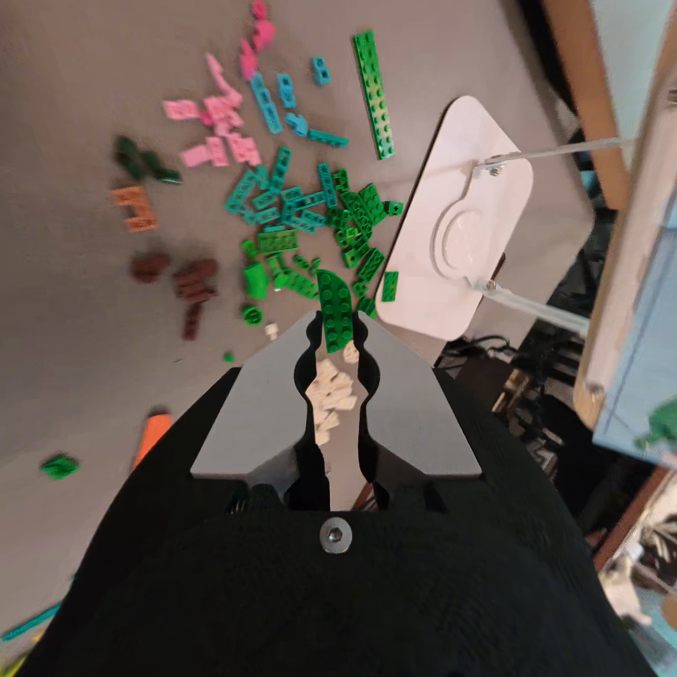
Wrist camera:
Input: From where this photo was taken, how far away is pixel (33,30) (m)? Number only.
Output: 0.14
Input: Pixel (149,17) and pixel (581,46): how much farther off is the second one (m)? Number only.
Output: 0.11
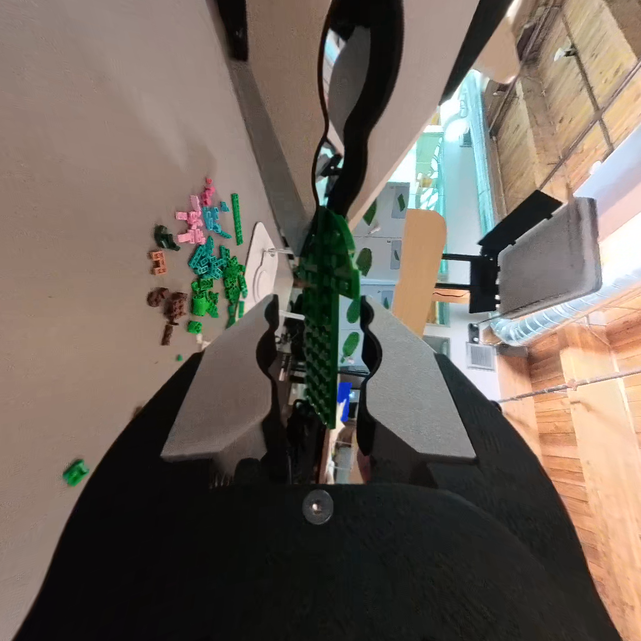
Input: From where this photo was taken, how far away is pixel (42,227) (m)? Number only.
Output: 0.18
Input: Pixel (189,114) and pixel (567,76): how much farther off is the second one (m)? Number only.
Output: 3.46
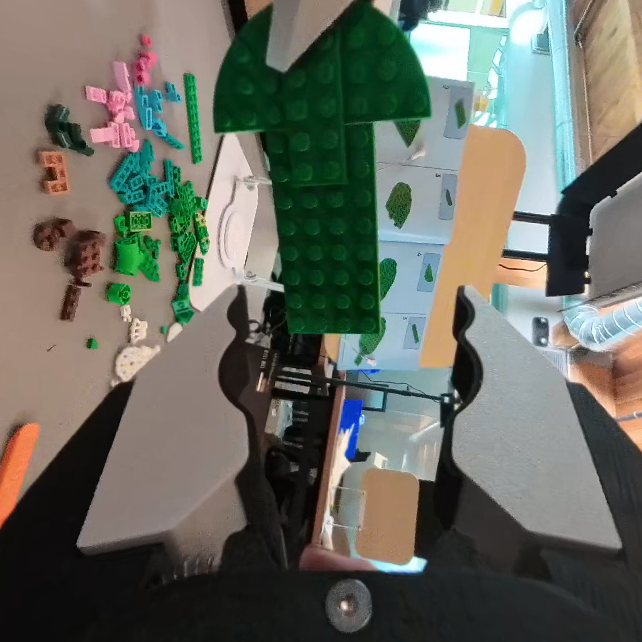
Input: From where this photo was taken, how far away is pixel (627,266) (m)? Number only.
Output: 0.65
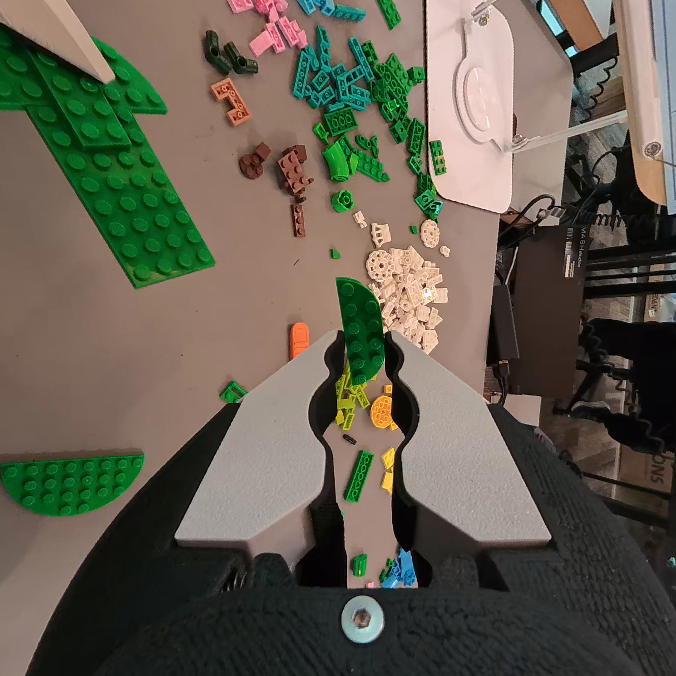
Input: From where this photo was taken, how far away is pixel (338,186) (m)? Number only.
Output: 0.32
